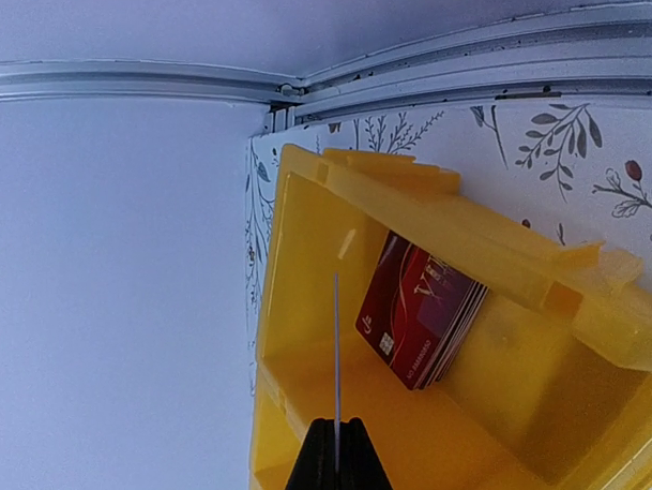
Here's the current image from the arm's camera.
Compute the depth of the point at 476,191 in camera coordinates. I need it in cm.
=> 15.8 centimetres.
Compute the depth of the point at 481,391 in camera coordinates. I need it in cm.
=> 15.8 centimetres.
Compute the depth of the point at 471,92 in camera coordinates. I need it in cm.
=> 18.4 centimetres.
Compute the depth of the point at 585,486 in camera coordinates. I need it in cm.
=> 7.9 centimetres.
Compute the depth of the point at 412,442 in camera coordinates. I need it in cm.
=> 14.7 centimetres.
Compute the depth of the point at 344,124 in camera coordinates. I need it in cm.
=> 23.9 centimetres.
